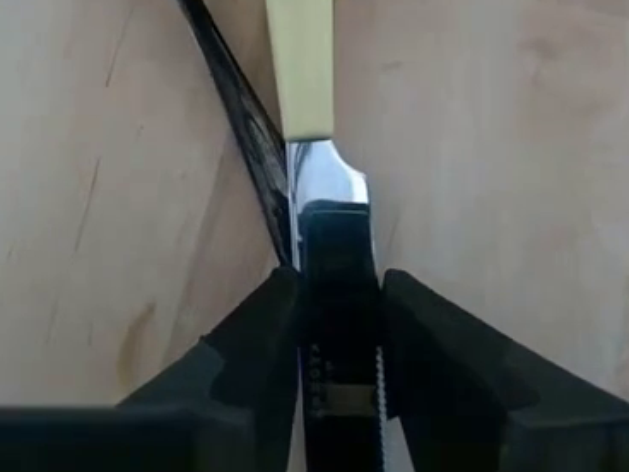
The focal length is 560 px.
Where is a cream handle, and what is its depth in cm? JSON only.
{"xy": [306, 98], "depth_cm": 10.1}
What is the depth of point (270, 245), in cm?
10.1
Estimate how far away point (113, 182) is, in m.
0.103
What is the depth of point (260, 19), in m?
0.107
